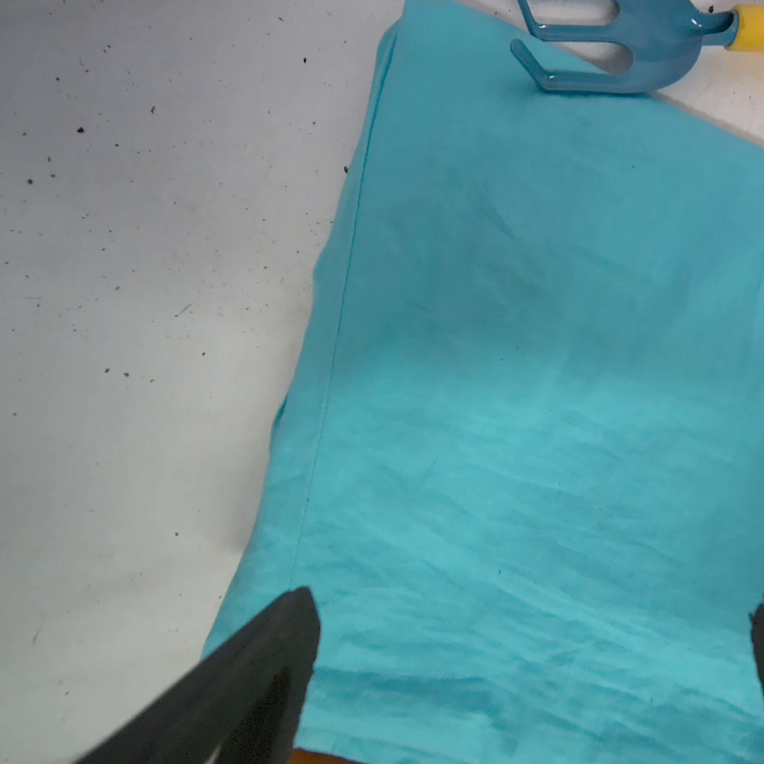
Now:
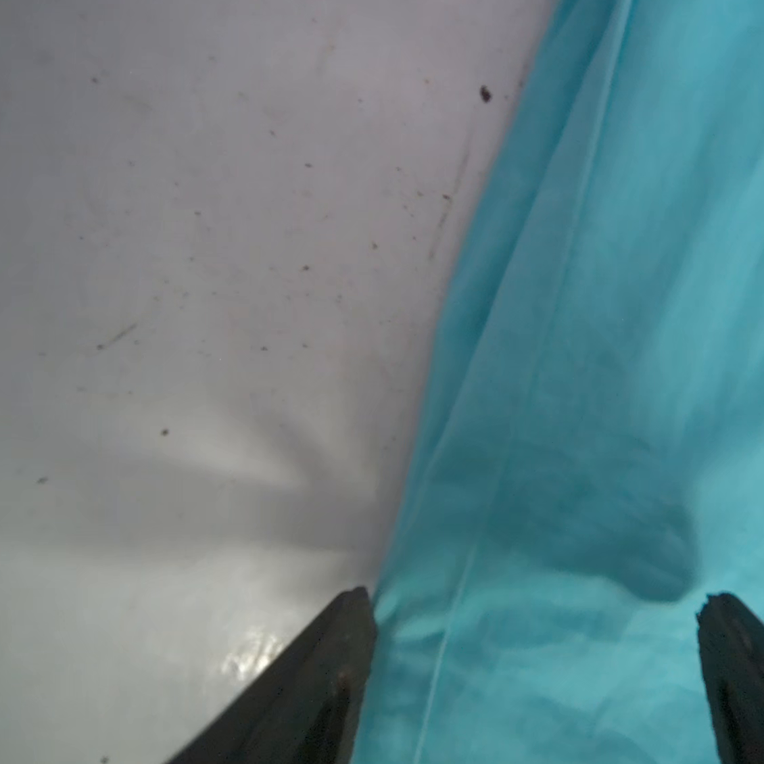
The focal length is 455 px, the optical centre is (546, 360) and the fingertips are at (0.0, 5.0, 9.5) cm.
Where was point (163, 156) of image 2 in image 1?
[202, 228]
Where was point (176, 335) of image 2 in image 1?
[208, 306]
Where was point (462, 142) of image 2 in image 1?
[337, 194]
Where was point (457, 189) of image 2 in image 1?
[336, 217]
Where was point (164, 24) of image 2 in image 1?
[202, 174]
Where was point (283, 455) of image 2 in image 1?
[259, 360]
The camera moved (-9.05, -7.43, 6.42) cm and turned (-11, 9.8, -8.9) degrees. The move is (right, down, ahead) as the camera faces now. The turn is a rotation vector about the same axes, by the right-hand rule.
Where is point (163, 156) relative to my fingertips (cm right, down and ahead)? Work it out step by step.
In image 1: (202, 228)
Lens distortion: small
Corrected for the turn = (202, 228) rotated by (11, -9.8, 8.9) degrees = (54, 17)
Parallax in y = 17 − 156 = -139 px
Pixels from centre = 17 − 360 = -343 px
Depth = (focal length × move down − pixels from centre × move ahead) / parallax = (455 × (-7.43) − (-343) × 6.42) / (-139) = (-3380.65 − (-2202.06)) / (-139) = -1178.59 / (-139) = 8.5 cm
Right of the camera ≈ -7.2 cm
Down from the camera ≈ -3.6 cm
Offset = (right, down, depth) − fingertips = (-7.2, -3.6, 8.5) − (0.0, 5.0, 9.5) = (-7.2, -8.6, -1.0) cm
Would closing now pinch that exact spot? no
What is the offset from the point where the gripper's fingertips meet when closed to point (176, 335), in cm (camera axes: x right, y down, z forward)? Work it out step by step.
In image 1: (208, 306)
Lens distortion: small
Corrected for the turn = (208, 306) rotated by (11, -9.8, 8.9) degrees = (65, 125)
Parallax in y = 125 − 335 = -210 px
Pixels from centre = 125 − 360 = -235 px
Depth = (focal length × move down − pixels from centre × move ahead) / parallax = (455 × (-7.43) − (-235) × 6.42) / (-210) = (-3380.65 − (-1508.7)) / (-210) = -1871.95 / (-210) = 8.9 cm
Right of the camera = (x − centre x) × depth / focal length = (176 − 546) × 8.9 / 455 = -7.2 cm
Down from the camera = (y − centre y) × depth / focal length = (335 − 360) × 8.9 / 455 = -0.5 cm
Offset = (right, down, depth) − fingertips = (-7.2, -0.5, 8.9) − (0.0, 5.0, 9.5) = (-7.2, -5.5, -0.6) cm
Would closing now pinch that exact spot? no
